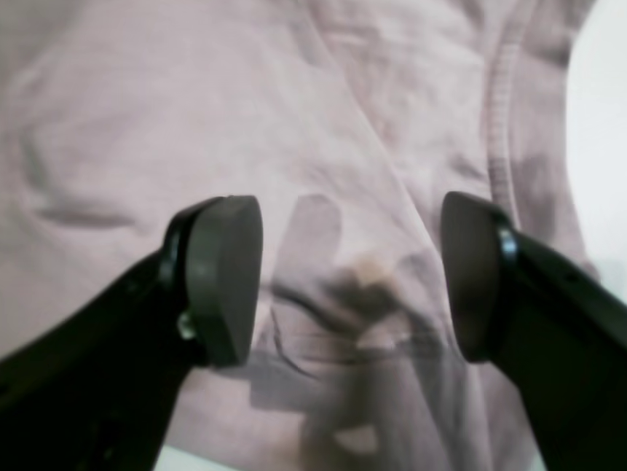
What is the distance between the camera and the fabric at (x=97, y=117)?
18.5 cm
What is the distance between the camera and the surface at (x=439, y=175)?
15.9 cm
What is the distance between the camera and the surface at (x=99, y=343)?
6.6 cm
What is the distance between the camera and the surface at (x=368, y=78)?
17.1 cm
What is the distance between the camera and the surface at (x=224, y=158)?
17.8 cm
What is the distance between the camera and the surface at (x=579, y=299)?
6.4 cm
